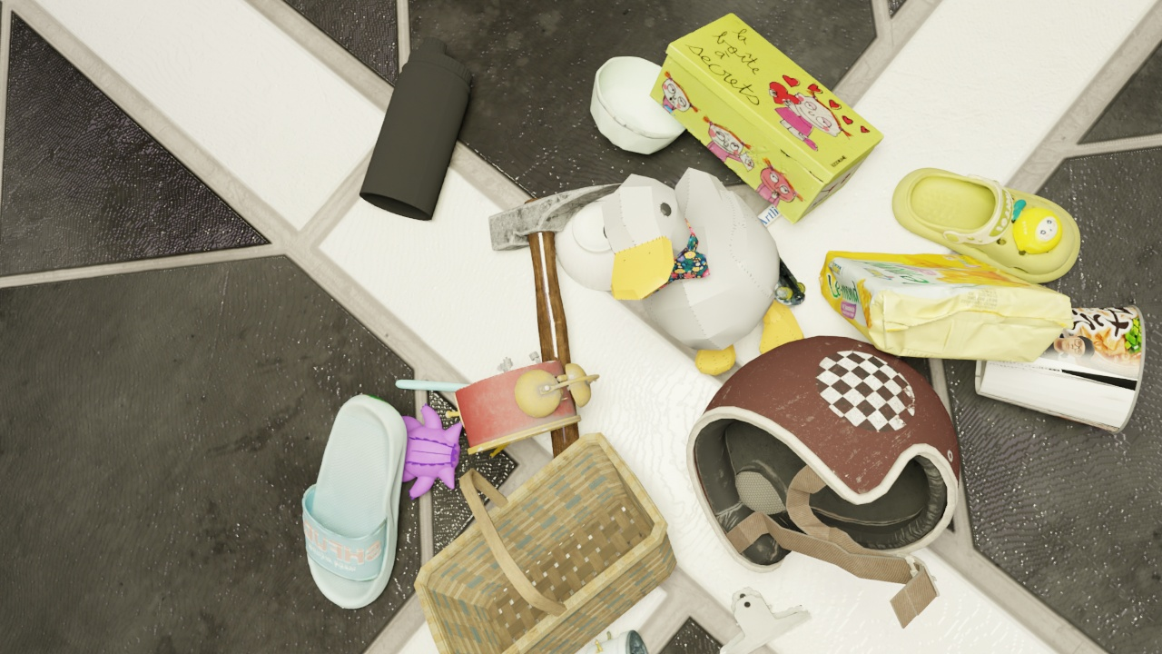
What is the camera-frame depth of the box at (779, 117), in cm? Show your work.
Opposite edges: (671, 41), (840, 187)
True span parallel to the image plane ~ 23.7 cm
Apparent span = sqrt((840 - 671)**2 + (187 - 41)**2) = 223 px
Focal length ~ 830 px
Depth = focal length * true span / apparent span = 830 * 23.7 / 223 = 88.2 cm
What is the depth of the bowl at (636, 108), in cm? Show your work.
Opposite edges: (638, 57), (638, 153)
True span parallel to the image plane ~ 10.8 cm
Apparent span = 153 - 57 = 96 px
Depth = focal length * true span / apparent span = 830 * 10.8 / 96 = 93.4 cm
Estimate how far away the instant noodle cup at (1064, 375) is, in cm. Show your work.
Opposite edges: (975, 369), (1143, 369)
True span parallel to the image plane ~ 16.3 cm
Apparent span = 1143 - 975 = 168 px
Depth = focal length * true span / apparent span = 830 * 16.3 / 168 = 80.5 cm
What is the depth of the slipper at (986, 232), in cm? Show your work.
Opposite edges: (897, 184), (1077, 257)
True span parallel to the image plane ~ 20.0 cm
Apparent span = sqrt((1077 - 897)**2 + (257 - 184)**2) = 194 px
Depth = focal length * true span / apparent span = 830 * 20.0 / 194 = 85.6 cm
